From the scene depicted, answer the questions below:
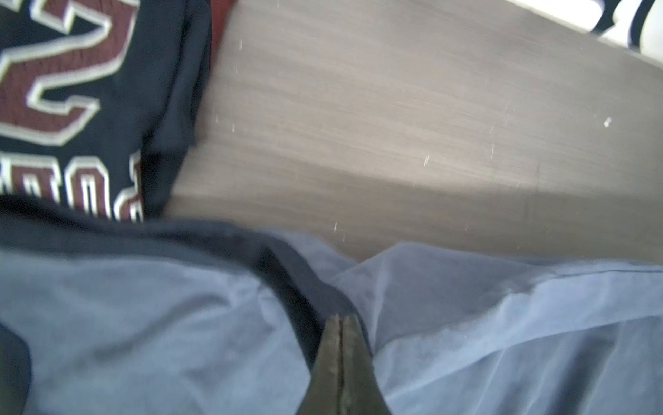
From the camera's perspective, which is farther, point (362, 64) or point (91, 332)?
point (362, 64)

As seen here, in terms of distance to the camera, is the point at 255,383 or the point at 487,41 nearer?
the point at 255,383

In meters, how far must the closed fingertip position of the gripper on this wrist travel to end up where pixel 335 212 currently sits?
0.125

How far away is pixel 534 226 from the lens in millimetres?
255

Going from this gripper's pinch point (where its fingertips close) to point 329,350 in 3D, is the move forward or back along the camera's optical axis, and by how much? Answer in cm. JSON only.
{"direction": "back", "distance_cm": 2.1}

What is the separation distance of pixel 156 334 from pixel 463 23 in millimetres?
412

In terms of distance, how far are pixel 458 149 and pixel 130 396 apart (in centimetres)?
34.3

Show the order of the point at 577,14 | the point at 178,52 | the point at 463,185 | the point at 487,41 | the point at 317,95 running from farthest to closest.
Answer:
the point at 577,14 → the point at 487,41 → the point at 463,185 → the point at 317,95 → the point at 178,52

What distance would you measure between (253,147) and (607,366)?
1.335 feet

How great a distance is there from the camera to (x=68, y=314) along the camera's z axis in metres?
0.166

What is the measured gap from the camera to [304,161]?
0.694 feet

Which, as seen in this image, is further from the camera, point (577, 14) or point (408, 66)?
point (577, 14)

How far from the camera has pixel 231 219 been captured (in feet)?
0.636

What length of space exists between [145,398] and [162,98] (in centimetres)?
20.3

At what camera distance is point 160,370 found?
6.83 inches

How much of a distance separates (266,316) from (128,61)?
0.198 meters

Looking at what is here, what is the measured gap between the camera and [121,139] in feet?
0.490

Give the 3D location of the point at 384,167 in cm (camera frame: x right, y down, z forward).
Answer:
(4.5, -3.0, 22.7)

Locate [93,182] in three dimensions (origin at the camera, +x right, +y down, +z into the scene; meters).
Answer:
(-0.155, -0.011, 0.147)

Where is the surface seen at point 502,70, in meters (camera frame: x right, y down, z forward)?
(0.192, -0.142, 0.270)

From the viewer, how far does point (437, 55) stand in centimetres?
25.4

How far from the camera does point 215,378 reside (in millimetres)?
180

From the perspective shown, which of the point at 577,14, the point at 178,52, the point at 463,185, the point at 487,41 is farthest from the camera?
the point at 577,14

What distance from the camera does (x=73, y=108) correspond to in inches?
5.67

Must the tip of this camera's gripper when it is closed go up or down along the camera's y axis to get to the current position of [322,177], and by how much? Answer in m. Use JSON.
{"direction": "up", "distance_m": 0.070}

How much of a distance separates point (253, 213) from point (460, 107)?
0.778 feet

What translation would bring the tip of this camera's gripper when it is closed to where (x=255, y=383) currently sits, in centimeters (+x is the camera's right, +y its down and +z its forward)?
(-6.5, 8.6, 9.1)
